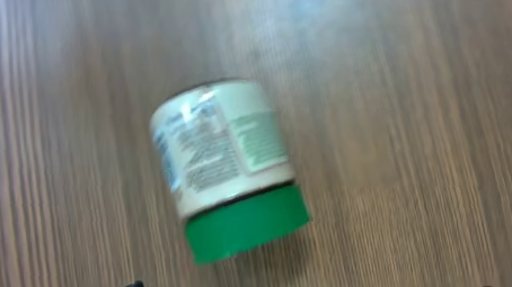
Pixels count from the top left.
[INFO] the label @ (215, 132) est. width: 6.2 centimeters
